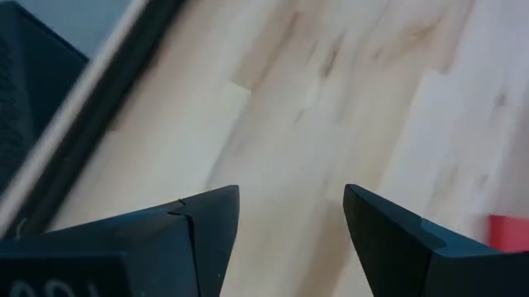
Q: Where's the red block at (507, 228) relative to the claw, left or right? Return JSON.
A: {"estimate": "right"}
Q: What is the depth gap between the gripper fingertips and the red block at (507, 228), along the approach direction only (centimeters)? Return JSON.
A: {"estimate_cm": 8.0}
